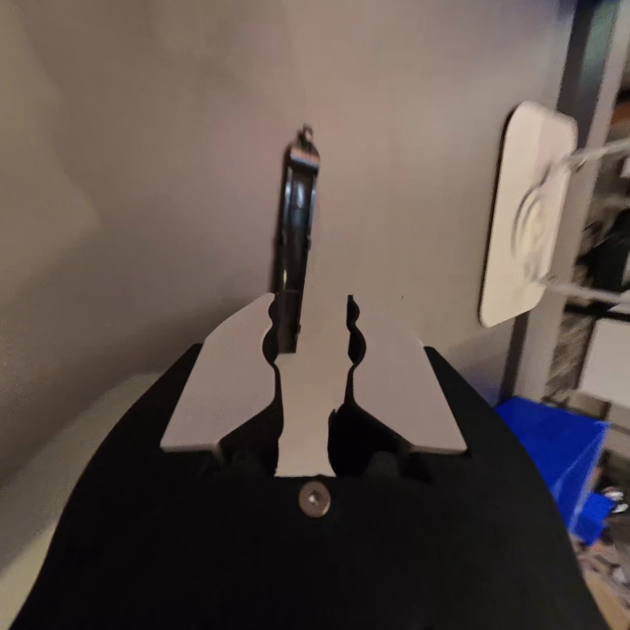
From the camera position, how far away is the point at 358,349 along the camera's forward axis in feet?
0.322

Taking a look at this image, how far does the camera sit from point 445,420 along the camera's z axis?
6.8 cm

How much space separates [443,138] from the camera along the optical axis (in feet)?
0.688

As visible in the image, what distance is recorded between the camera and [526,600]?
0.039 meters

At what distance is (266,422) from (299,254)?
0.113 meters

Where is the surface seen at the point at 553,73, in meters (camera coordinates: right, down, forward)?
(0.244, -0.248, 0.270)

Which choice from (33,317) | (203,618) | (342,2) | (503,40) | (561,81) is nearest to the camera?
(203,618)

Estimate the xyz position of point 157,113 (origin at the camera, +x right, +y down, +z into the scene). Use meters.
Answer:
(-0.068, -0.087, 0.115)

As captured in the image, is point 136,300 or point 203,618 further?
point 136,300

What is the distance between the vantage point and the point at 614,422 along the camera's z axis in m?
3.822

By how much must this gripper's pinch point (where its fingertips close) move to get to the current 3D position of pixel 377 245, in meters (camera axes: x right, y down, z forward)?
(0.047, -0.044, 0.055)

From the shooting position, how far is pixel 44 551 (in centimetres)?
13.0

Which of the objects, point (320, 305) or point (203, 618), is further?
point (320, 305)

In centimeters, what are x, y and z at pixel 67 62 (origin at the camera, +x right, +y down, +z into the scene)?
(-9.1, -9.3, 9.7)

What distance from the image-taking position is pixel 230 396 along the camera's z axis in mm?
74

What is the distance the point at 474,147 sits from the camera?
0.233 m

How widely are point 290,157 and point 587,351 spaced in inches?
196.29

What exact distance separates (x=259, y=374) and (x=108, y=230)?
9.7cm

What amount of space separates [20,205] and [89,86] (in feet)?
0.173

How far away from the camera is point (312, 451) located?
21.3 cm

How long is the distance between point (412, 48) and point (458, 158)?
8.7 centimetres

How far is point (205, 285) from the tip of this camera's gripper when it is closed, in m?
0.059

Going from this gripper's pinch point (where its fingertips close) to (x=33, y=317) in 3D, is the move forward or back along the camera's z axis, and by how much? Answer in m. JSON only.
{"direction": "back", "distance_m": 0.035}

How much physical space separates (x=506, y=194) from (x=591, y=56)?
0.219 meters

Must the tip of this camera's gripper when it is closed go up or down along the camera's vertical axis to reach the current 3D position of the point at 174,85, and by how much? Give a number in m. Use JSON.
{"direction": "up", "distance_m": 0.092}

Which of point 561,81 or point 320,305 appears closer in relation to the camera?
point 320,305

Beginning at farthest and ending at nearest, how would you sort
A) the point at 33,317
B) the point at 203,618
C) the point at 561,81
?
the point at 561,81 > the point at 33,317 > the point at 203,618
